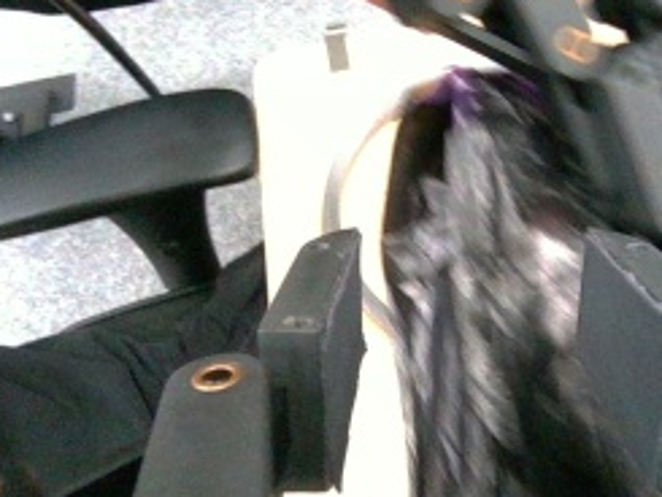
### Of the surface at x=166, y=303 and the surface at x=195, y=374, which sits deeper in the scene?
The surface at x=166, y=303

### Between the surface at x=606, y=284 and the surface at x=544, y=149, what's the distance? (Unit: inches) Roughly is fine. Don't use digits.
Two inches

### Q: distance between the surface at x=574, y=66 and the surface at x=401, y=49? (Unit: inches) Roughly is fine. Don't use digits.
Eighteen inches

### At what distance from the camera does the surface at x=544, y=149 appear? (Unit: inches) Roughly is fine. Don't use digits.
Five inches

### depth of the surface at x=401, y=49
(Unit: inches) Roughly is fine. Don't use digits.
Twenty inches

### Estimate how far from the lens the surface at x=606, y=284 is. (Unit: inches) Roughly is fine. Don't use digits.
Three inches

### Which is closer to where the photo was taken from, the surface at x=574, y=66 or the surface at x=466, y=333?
The surface at x=574, y=66

